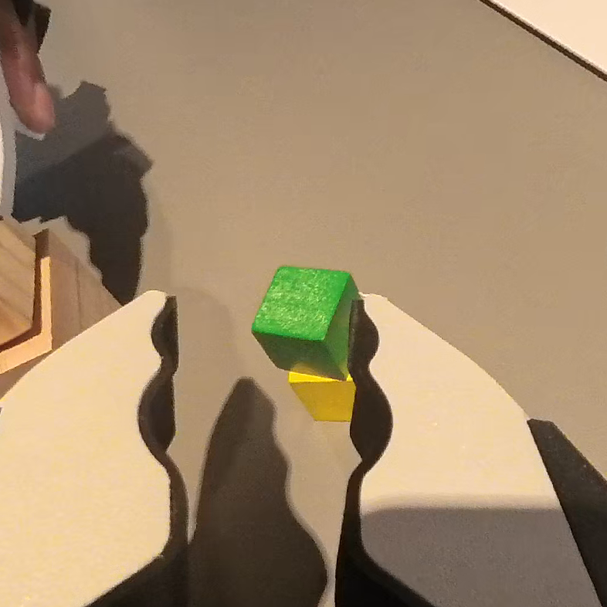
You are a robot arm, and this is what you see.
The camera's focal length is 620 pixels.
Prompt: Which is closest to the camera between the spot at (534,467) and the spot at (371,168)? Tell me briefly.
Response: Should be the spot at (534,467).

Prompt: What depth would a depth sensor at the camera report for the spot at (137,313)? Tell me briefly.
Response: Around 112 millimeters.

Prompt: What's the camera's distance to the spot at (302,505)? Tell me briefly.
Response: Roughly 168 millimeters from the viewpoint.

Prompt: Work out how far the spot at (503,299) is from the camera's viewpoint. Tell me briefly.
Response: It's roughly 187 millimeters from the lens.

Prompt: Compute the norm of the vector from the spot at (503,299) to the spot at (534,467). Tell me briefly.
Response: Around 110 millimeters, point to point.

